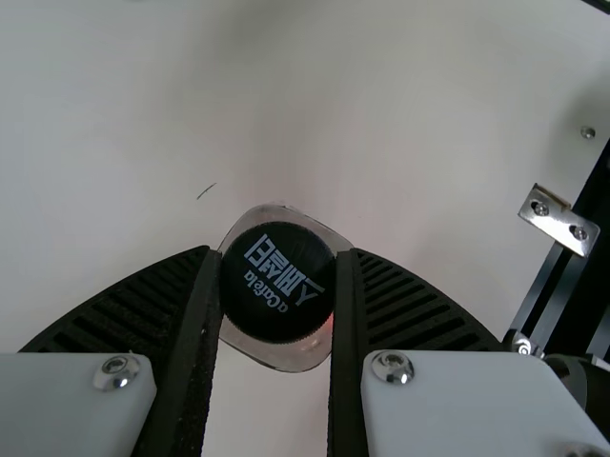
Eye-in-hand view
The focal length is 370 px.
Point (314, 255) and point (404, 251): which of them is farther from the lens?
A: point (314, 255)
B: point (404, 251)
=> B
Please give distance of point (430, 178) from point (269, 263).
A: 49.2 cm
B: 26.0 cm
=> B
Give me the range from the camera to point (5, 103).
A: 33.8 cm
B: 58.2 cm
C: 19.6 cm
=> A
